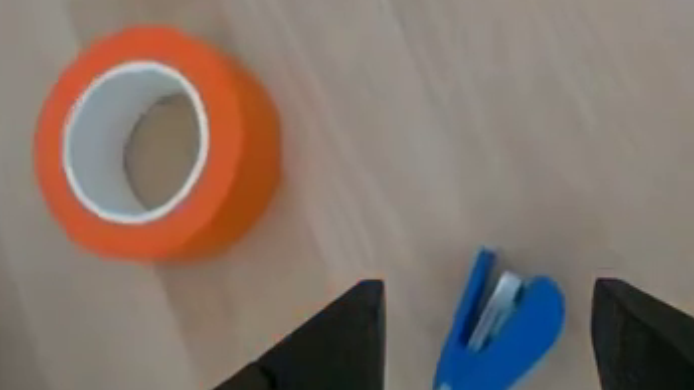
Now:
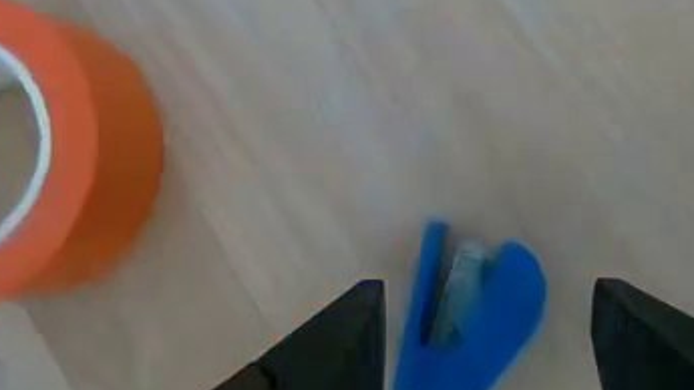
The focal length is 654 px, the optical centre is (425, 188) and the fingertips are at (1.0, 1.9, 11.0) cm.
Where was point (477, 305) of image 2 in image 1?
[510, 320]
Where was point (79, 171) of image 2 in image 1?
[225, 173]
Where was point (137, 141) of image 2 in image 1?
[265, 154]
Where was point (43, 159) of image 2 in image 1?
[200, 161]
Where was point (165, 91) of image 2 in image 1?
[290, 117]
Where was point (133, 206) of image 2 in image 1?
[255, 202]
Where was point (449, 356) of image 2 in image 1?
[482, 357]
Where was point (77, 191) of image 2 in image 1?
[222, 187]
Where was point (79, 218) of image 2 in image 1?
[220, 206]
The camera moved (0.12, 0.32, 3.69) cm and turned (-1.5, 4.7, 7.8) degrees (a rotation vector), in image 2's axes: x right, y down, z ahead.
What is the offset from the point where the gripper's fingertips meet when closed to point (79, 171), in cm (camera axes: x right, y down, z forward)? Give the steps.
Same point in image 1: (225, 173)
Lens distortion: small
Corrected for the turn = (225, 173) rotated by (1.5, -4.7, -7.8) degrees = (163, 187)
Shift in x = 163 - 79 = 84 px
Pixels from centre = 163 - 425 = -262 px
Depth = (focal length * move right - pixels from centre * move ahead) / shift = (654 * 0.12 - (-262) * 3.69) / 84 = (78.48 - (-966.78)) / 84 = 1045.26 / 84 = 12.4 cm
Right of the camera = (x - centre x) * depth / focal length = (79 - 425) * 12.4 / 654 = -6.6 cm
Down from the camera = (y - centre y) * depth / focal length = (171 - 188) * 12.4 / 654 = -0.3 cm
From the fingertips = (right, down, depth) - fingertips = (-6.6, -0.3, 12.4) - (1.0, 1.9, 11.0) = (-7.6, -2.2, 1.4) cm
Between the fingers? no
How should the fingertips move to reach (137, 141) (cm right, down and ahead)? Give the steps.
Same point in image 1: (265, 154)
Lens distortion: small
Corrected for the turn = (265, 154) rotated by (1.5, -4.7, -7.8) degrees = (202, 162)
Shift in x = 202 - 137 = 65 px
Pixels from centre = 202 - 425 = -223 px
Depth = (focal length * move right - pixels from centre * move ahead) / shift = (654 * 0.12 - (-223) * 3.69) / 65 = (78.48 - (-822.87)) / 65 = 901.35 / 65 = 13.9 cm
Right of the camera = (x - centre x) * depth / focal length = (137 - 425) * 13.9 / 654 = -6.1 cm
Down from the camera = (y - centre y) * depth / focal length = (141 - 188) * 13.9 / 654 = -1.0 cm
From the fingertips = (right, down, depth) - fingertips = (-6.1, -1.0, 13.9) - (1.0, 1.9, 11.0) = (-7.1, -2.9, 2.9) cm
Between the fingers? no
